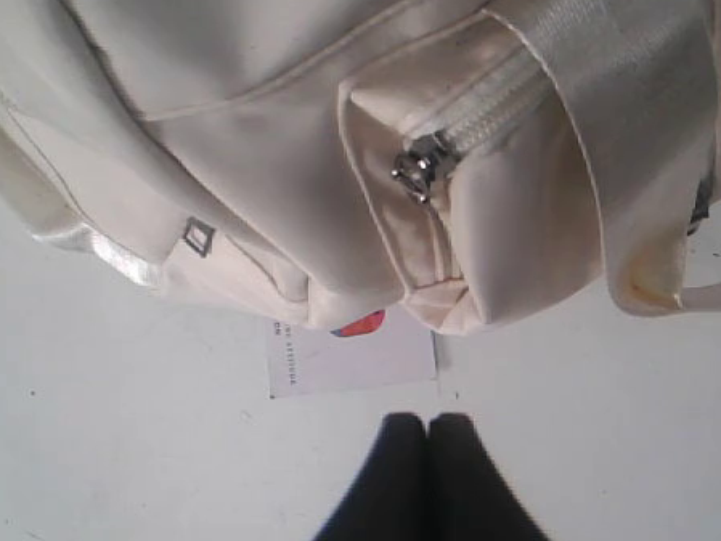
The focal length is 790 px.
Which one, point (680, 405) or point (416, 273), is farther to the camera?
point (680, 405)

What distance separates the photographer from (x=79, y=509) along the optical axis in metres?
0.33

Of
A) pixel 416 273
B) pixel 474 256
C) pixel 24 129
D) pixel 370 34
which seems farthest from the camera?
pixel 24 129

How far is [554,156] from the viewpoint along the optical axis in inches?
6.45

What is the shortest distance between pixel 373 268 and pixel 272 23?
8.6 cm

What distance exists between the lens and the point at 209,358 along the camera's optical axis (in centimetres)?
33.2

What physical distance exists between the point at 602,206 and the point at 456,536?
0.11 meters

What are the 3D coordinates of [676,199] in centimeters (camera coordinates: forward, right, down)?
(21.1, 8.6, -1.9)

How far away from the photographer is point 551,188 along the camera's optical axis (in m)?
0.17

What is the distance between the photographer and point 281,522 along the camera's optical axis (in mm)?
322

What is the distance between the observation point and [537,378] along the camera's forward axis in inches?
12.41

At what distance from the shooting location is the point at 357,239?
194 millimetres

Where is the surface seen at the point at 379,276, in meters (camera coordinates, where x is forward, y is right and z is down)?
(0.216, 0.005, 0.002)

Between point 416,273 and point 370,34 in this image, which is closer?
point 370,34

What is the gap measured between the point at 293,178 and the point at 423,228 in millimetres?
49

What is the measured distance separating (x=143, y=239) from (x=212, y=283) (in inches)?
1.19

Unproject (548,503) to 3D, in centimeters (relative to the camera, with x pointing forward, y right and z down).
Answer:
(31.0, 7.4, 9.2)

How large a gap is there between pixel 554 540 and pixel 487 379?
2.65 inches

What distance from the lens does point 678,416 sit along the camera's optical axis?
30.7 centimetres

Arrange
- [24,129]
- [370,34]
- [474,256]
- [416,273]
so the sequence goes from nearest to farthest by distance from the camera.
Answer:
[370,34] < [474,256] < [416,273] < [24,129]

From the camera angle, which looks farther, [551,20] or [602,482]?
[602,482]

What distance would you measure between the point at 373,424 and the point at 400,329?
0.04m

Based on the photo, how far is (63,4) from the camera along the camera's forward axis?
0.13 m
